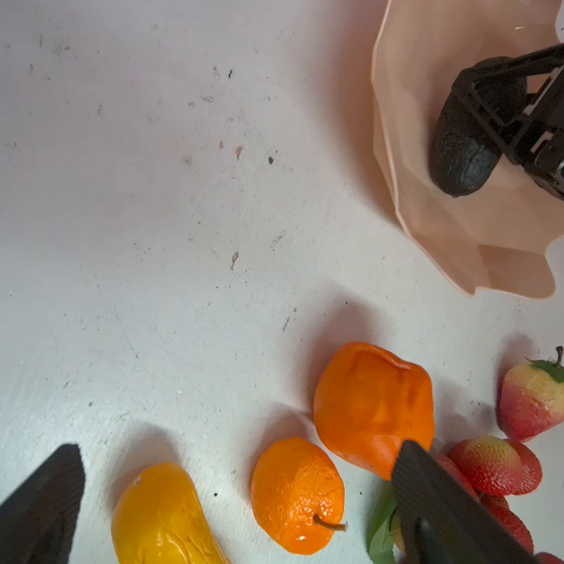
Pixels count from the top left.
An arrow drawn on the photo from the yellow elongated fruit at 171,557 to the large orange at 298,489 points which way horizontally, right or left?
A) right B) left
A)
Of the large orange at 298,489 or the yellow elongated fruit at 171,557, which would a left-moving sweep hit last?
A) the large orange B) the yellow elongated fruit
B)
